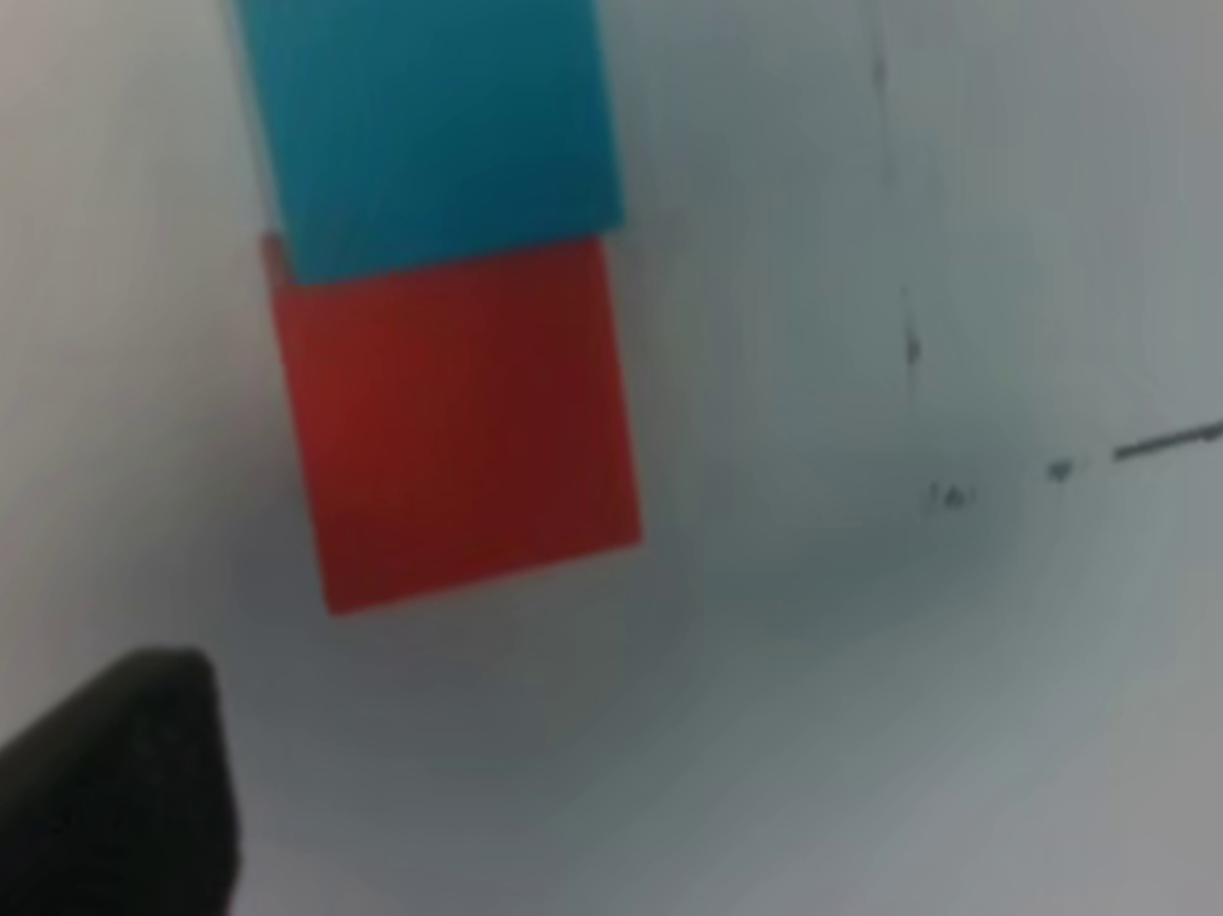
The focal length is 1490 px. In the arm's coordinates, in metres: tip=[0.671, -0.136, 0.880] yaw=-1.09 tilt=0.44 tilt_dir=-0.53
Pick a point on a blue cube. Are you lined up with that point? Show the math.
Blue cube: at (422, 40)
Spot straight below the gripper: (426, 415)
Offset right in the picture ≈ -0.006 m
Offset up in the picture ≈ 0.053 m
Picture right, in the arm's axes = (cos(yaw), sin(yaw)) = (cos(-1.09), sin(-1.09)) = (0.462, -0.887)
Picture up, in the arm's axes = (-sin(yaw), cos(yaw)) = (0.887, 0.462)
Move = offset right × picture right + offset up × picture up = -0.006 × (0.462, -0.887) + 0.053 × (0.887, 0.462) = (0.044, 0.030) m
Goal = tip + move = (0.671, -0.136) + (0.044, 0.030) = (0.715, -0.106) m
Length of the move = √(0.044² + 0.030²) = 0.053 m
Lined up (within 0.02 m)? 0.053 ≥ 0.02, so no
